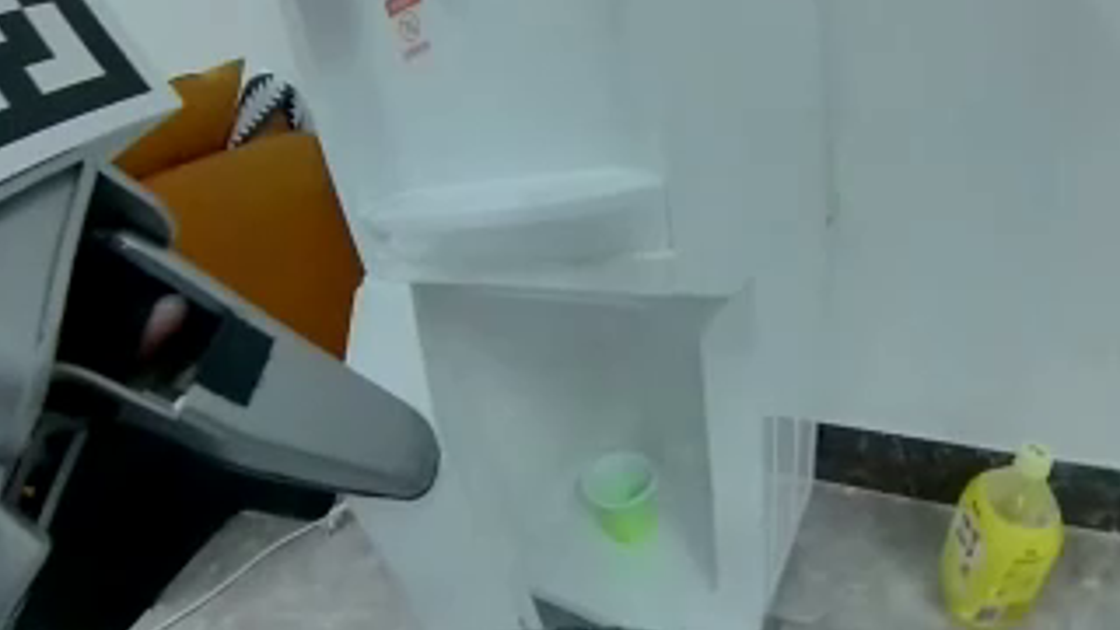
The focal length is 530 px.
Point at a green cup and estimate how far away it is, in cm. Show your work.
Position in the image: (617, 484)
Opposite edges: (619, 453), (619, 540)
Size in pixels = 540 - 453 = 87 px
Real size: about 8.8 cm
Depth = focal length * real size / size in pixels = 530 * 8.8 / 87 = 53.6 cm
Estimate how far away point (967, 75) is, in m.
0.344
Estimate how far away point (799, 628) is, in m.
0.482
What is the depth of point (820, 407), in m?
0.581
